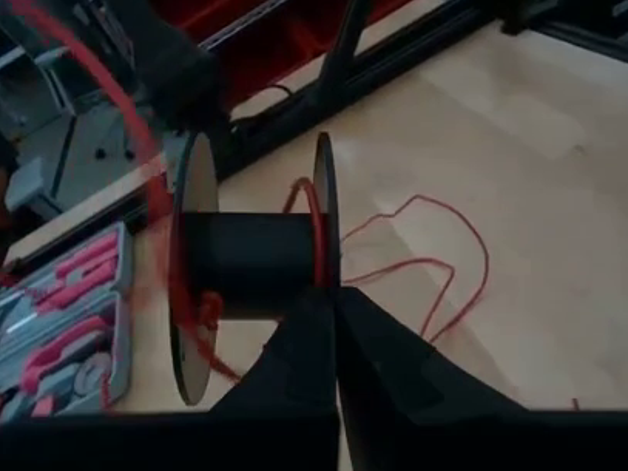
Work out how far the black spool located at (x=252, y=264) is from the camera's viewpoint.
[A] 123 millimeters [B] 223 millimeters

[A] 123 millimeters

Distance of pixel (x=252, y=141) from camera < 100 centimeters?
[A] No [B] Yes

[B] Yes

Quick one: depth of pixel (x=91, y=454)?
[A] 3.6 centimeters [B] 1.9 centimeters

[A] 3.6 centimeters

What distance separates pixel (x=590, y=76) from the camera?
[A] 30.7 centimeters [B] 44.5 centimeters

[B] 44.5 centimeters

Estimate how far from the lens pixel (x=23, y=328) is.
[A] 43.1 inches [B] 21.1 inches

[B] 21.1 inches

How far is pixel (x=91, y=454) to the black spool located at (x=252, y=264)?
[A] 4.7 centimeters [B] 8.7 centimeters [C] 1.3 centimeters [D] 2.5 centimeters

[B] 8.7 centimeters

